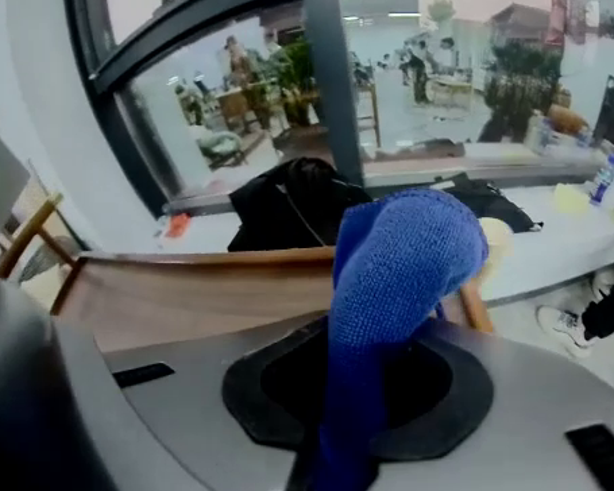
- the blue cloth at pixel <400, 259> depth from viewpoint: 0.066 m
